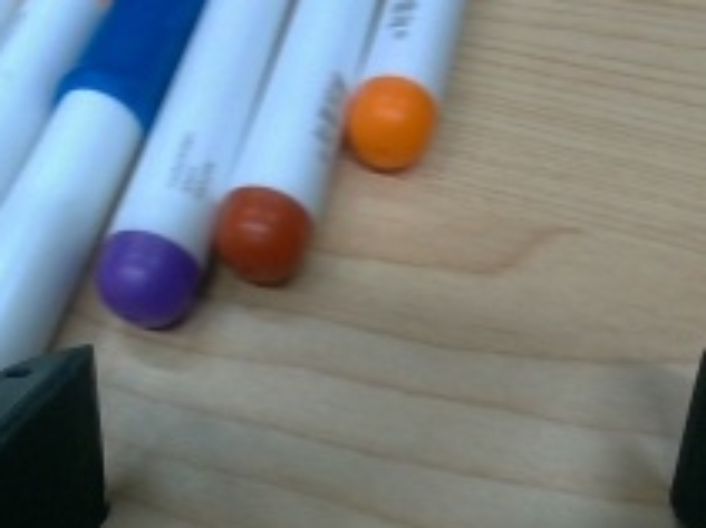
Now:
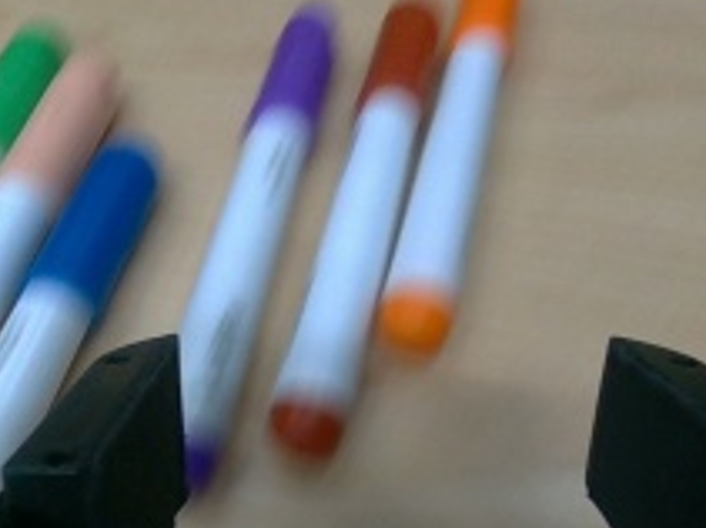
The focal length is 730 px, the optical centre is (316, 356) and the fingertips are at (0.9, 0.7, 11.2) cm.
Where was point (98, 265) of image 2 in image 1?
[145, 72]
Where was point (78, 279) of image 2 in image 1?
[121, 90]
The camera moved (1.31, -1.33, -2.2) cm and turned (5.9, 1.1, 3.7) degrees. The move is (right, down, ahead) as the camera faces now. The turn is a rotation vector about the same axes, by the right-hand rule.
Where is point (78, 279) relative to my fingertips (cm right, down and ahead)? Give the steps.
In image 1: (121, 90)
Lens distortion: small
With the camera's turn undone = (121, 90) rotated by (-5.9, -1.1, -3.7) degrees = (98, 184)
Disparity in y = 184 - 279 = -95 px
Pixels from centre = 184 - 356 = -172 px
Depth = (focal length · move down - pixels from centre · move ahead) / disparity = (730 · (-1.33) - (-172) · (-2.2)) / (-95) = (-970.9 - 378.4) / (-95) = -1349.3 / (-95) = 14.2 cm
Right of the camera = (x - centre x) · depth / focal length = (78 - 316) · 14.2 / 730 = -4.6 cm
Down from the camera = (y - centre y) · depth / focal length = (279 - 356) · 14.2 / 730 = -1.5 cm
From the fingertips = (right, down, depth) - fingertips = (-4.6, -1.5, 14.2) - (0.9, 0.7, 11.2) = (-5.5, -2.2, 3.0) cm
Is that point where the fingertips would close? no
